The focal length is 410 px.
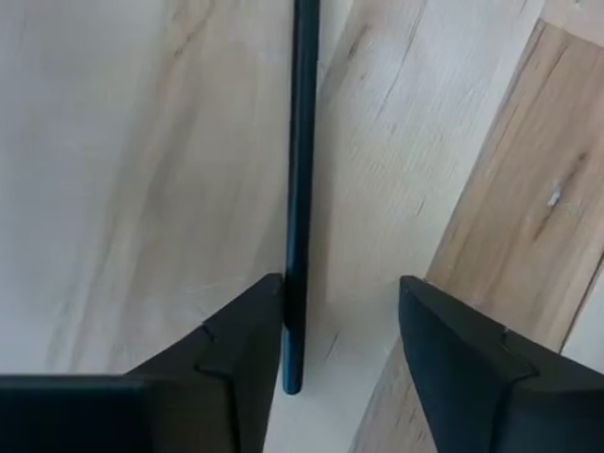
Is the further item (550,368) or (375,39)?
(375,39)

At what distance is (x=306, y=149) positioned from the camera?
0.287ft

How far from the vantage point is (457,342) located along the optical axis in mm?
71

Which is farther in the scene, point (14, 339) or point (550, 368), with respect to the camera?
point (14, 339)

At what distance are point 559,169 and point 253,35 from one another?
0.237 ft

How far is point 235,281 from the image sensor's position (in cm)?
9.3

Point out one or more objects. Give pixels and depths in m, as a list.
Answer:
- thin dark paintbrush (300, 189): 0.089 m

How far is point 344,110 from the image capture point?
87 mm

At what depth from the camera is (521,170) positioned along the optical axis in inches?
3.50

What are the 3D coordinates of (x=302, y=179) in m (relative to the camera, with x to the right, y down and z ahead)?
(0.000, -0.010, 0.088)

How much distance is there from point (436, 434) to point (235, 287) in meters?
0.05

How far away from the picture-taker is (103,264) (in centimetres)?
9.3

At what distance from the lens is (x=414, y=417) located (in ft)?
0.32

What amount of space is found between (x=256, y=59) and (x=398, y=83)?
0.03 metres

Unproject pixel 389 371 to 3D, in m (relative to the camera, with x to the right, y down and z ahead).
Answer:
(0.021, 0.035, 0.096)

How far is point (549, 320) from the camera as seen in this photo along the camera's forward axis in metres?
0.09
